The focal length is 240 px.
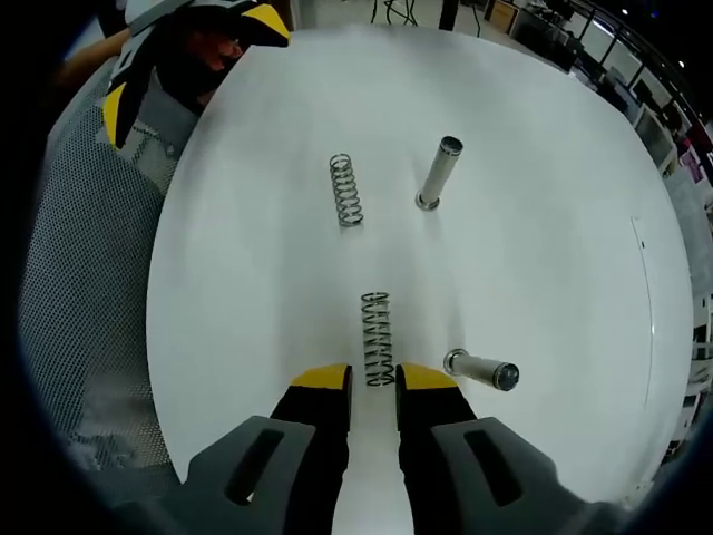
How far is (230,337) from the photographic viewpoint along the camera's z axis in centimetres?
12.6

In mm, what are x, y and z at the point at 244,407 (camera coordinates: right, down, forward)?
(-75, 89, 113)

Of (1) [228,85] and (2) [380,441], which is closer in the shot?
(2) [380,441]

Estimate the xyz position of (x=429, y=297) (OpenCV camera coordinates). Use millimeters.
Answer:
(38, 19, 135)

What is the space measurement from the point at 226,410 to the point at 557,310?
242 millimetres

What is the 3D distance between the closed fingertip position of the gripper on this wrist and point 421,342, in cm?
3.3

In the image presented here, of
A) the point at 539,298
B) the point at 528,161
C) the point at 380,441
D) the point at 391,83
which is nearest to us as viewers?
the point at 380,441

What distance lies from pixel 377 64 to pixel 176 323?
1.119 ft

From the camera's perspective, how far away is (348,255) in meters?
0.14

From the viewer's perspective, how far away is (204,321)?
0.13 meters

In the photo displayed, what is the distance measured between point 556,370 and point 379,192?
0.613ft

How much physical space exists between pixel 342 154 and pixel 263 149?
70 millimetres

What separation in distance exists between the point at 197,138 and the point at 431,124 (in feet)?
0.79

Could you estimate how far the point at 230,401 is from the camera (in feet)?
0.37

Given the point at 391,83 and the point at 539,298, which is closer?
the point at 539,298

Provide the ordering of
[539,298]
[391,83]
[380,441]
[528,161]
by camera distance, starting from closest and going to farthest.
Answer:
[380,441]
[539,298]
[528,161]
[391,83]

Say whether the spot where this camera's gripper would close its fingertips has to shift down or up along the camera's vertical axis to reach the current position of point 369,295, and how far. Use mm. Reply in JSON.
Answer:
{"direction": "up", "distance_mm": 44}

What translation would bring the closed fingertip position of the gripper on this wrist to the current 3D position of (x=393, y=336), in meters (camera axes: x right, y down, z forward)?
(0.012, -0.022, 0.003)

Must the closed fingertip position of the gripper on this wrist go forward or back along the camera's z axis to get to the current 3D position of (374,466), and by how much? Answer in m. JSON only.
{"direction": "back", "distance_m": 0.022}

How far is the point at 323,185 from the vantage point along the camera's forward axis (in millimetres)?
157

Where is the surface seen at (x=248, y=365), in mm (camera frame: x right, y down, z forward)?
(-71, 61, 122)

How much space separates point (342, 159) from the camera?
163 millimetres

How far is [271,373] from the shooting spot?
0.396 feet

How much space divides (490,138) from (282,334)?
0.24 m

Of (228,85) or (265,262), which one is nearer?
(265,262)

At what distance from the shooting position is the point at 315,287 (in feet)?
0.45

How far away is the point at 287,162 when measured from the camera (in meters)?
0.17
